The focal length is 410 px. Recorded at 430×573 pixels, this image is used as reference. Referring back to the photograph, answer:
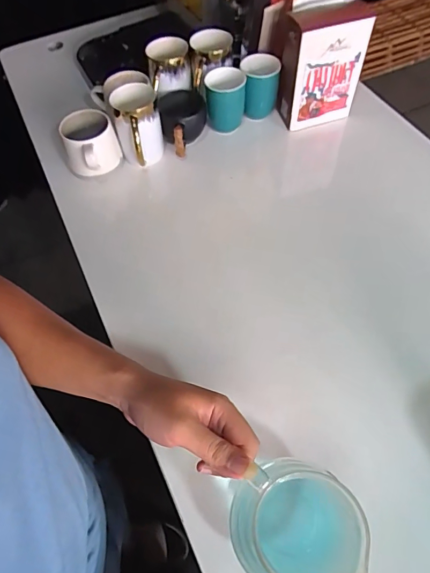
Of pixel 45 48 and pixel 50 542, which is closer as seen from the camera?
pixel 50 542

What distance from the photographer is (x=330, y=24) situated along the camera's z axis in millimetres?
619

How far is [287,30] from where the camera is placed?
648 mm

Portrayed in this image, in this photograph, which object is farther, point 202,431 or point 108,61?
point 108,61

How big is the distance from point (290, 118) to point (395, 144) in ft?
0.618

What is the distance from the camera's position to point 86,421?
586 millimetres

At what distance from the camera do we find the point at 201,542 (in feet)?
1.288

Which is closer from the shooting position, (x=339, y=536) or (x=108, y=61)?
(x=339, y=536)

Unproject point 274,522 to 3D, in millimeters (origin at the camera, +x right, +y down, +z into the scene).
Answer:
(54, 220, 364)

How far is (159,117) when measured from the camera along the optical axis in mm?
673

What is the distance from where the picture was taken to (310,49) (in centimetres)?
63.4

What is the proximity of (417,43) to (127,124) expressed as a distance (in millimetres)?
1815

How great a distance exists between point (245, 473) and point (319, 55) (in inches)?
23.85

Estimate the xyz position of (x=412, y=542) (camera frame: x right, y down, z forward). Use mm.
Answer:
(194, 254, 393)

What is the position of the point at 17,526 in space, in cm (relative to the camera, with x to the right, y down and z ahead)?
(-12.9, 15.6, 24.8)

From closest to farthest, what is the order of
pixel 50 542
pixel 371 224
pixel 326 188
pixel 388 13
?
1. pixel 50 542
2. pixel 371 224
3. pixel 326 188
4. pixel 388 13

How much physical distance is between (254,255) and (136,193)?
0.227 meters

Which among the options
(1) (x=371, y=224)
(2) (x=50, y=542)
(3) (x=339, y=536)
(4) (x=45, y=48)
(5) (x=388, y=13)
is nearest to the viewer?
(2) (x=50, y=542)

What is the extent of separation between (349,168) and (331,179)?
0.037 m

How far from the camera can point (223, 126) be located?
2.501 feet

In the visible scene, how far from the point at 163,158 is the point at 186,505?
538 mm

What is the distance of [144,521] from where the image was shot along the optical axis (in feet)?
3.803

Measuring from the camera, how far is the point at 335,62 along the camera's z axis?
65.6 centimetres
